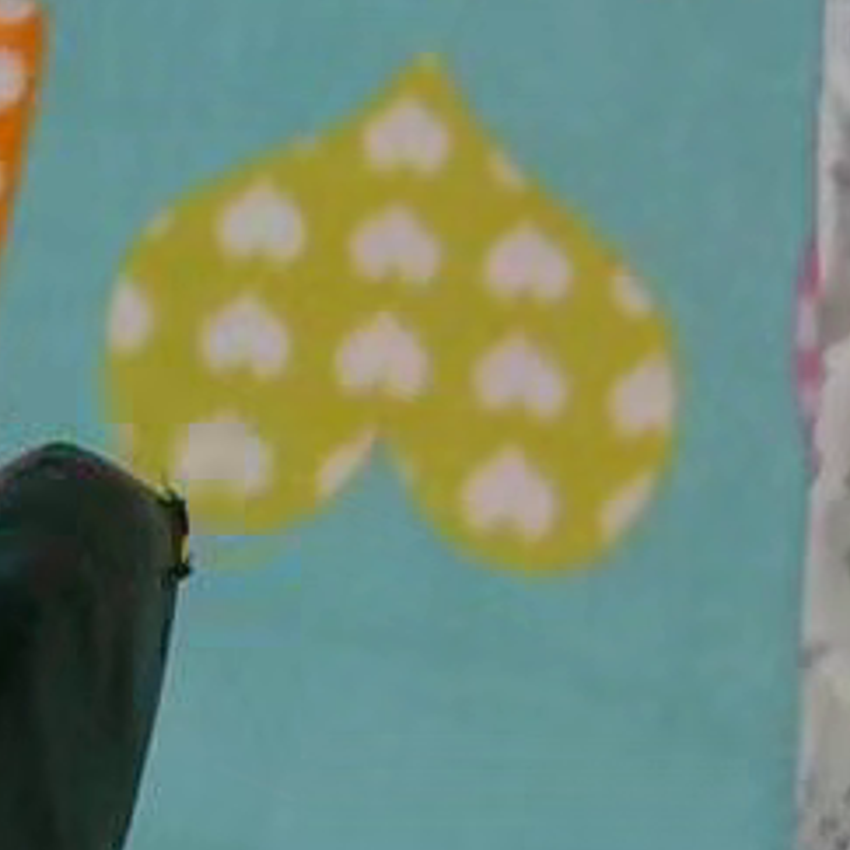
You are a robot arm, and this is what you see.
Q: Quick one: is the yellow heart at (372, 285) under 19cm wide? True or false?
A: True.
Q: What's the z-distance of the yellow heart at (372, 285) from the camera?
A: 0.328m.
